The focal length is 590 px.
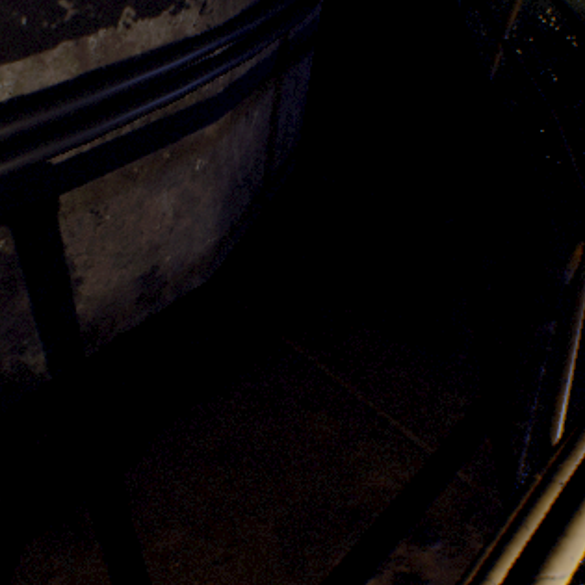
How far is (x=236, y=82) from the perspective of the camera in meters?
2.03

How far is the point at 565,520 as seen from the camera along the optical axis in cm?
78

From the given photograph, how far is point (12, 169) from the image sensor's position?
135cm

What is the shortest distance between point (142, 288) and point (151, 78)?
0.94 meters

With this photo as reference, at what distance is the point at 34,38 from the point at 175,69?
43cm

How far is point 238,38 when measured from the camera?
180cm

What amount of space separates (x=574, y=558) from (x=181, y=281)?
1.90 metres

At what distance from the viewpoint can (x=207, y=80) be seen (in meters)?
1.75

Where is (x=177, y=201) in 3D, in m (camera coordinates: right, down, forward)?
(-0.43, -0.34, 2.11)

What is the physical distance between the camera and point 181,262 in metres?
2.37

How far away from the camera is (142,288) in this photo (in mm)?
2276

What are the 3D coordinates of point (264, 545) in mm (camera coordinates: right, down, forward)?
(-104, 752, 1934)

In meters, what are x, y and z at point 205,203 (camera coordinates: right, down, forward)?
(-0.35, -0.36, 2.25)

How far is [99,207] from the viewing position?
183 cm

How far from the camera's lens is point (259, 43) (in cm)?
190
